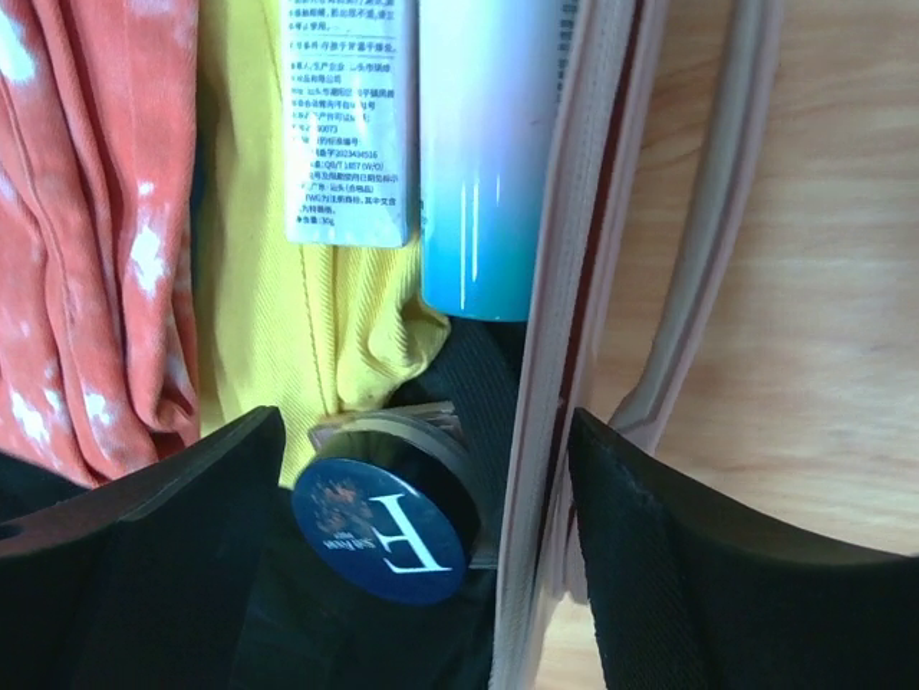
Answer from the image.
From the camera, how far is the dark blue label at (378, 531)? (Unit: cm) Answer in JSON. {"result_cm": 19}
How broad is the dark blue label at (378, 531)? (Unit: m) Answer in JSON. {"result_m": 0.06}
